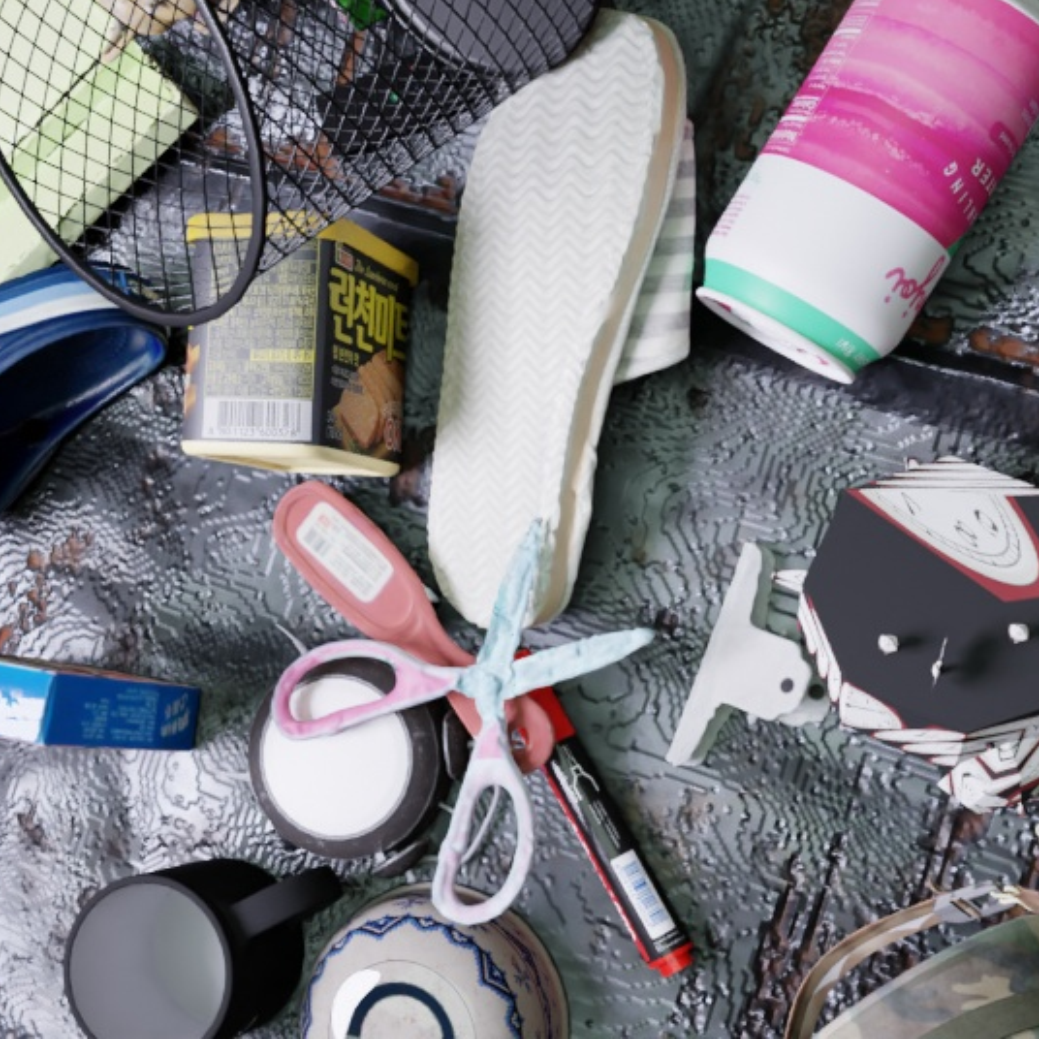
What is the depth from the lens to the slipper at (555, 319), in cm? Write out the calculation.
Edge pixels: (617, 10), (469, 623)
Actual span across the line of sight: about 27.5 cm
Apparent span = sqrt((617 - 469)^2 + (623 - 10)^2) = 631 px
Focal length: about 1780 px
Distance from the camera = focal length * actual span / apparent span = 1780 * 27.5 / 631 = 77.6 cm
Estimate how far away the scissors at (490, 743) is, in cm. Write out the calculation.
Edge pixels: (297, 739), (542, 525)
Actual span across the line of sight: about 13.6 cm
Apparent span = sqrt((542 - 297)^2 + (739 - 525)^2) = 325 px
Distance from the camera = focal length * actual span / apparent span = 1780 * 13.6 / 325 = 74.5 cm
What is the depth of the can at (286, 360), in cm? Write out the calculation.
Edge pixels: (332, 222), (332, 476)
Actual span across the line of sight: about 11.3 cm
Apparent span = 476 - 222 = 254 px
Distance from the camera = focal length * actual span / apparent span = 1780 * 11.3 / 254 = 79.2 cm
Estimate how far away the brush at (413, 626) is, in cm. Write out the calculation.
Edge pixels: (284, 495), (547, 759)
Actual span across the line of sight: about 16.6 cm
Apparent span = sqrt((547 - 284)^2 + (759 - 495)^2) = 373 px
Distance from the camera = focal length * actual span / apparent span = 1780 * 16.6 / 373 = 79.2 cm
